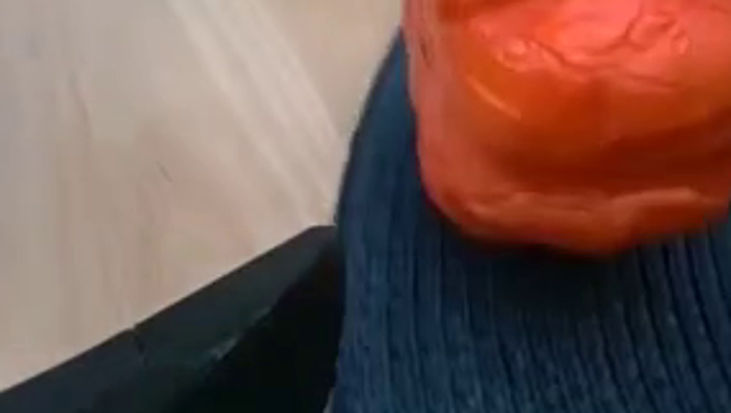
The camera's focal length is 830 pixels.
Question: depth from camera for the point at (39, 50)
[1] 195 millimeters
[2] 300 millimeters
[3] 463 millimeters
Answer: [1]

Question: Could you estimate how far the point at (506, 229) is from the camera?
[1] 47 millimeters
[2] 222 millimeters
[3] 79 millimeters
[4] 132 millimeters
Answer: [4]

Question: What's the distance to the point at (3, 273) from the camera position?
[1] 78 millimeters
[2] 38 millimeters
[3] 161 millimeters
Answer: [3]

